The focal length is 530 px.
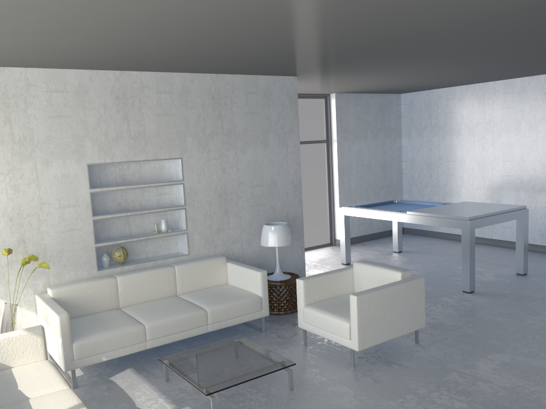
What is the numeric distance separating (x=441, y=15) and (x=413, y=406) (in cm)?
251

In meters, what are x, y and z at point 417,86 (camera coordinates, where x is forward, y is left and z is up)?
(8.17, -2.21, 1.80)

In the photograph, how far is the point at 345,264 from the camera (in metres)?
7.51

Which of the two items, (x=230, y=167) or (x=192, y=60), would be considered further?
(x=230, y=167)

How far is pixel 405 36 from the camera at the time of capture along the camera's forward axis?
3.97 metres

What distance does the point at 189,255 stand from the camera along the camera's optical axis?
5417mm

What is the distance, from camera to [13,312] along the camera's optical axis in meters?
4.07

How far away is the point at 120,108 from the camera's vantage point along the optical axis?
16.1 ft

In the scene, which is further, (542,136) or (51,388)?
(542,136)

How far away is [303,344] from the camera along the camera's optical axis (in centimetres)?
463

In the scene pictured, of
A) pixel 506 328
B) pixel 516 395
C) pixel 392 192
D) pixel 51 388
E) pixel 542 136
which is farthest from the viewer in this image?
pixel 392 192

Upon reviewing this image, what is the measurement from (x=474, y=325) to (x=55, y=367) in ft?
11.8

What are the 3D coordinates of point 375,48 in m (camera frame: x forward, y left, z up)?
(4.44, -0.85, 1.29)

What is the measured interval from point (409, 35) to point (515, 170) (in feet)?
15.6

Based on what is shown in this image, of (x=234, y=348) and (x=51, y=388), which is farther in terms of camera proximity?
(x=234, y=348)

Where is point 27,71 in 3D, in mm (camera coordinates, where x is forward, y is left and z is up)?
(4446, 2042, 1107)

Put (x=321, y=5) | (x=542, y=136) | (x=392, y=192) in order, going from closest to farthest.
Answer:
(x=321, y=5) → (x=542, y=136) → (x=392, y=192)

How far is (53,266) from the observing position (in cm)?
466

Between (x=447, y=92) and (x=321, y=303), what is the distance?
542 cm

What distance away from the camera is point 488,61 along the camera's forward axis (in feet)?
18.5

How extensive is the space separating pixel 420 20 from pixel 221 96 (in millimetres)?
2561

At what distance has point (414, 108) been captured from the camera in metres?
9.21

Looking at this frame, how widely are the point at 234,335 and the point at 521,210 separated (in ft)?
12.4
